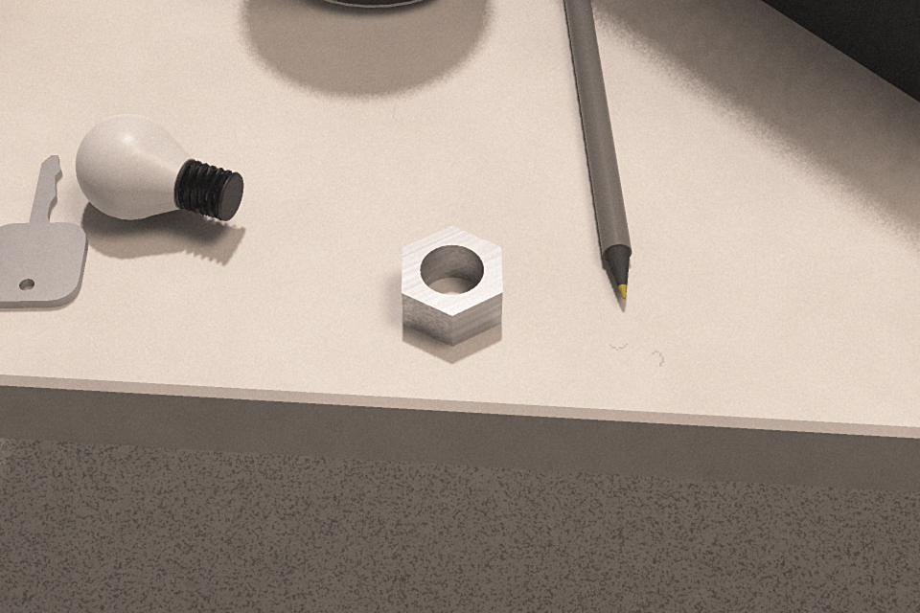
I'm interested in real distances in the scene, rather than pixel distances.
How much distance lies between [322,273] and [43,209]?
0.265 ft

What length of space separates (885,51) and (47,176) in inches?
9.66

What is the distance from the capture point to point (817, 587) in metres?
1.200

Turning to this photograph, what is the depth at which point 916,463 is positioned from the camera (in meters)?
0.361

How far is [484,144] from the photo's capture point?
410 millimetres

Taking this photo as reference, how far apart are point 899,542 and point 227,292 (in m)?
0.978

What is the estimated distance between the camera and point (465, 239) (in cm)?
37.0

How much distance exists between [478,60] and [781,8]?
9.7 centimetres

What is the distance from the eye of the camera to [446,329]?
0.361 metres

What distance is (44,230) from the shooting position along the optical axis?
386mm

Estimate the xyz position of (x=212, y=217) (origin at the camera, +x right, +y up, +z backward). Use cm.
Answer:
(-6.6, 2.4, -38.0)

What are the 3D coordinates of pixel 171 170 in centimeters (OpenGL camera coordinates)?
(-7.6, 3.6, -37.4)

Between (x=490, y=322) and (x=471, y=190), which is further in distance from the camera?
(x=471, y=190)

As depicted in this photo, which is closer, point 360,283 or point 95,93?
point 360,283

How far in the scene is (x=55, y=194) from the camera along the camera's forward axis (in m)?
0.395

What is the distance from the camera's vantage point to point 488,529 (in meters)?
1.234

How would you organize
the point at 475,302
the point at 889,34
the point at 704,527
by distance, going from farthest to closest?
the point at 704,527
the point at 889,34
the point at 475,302
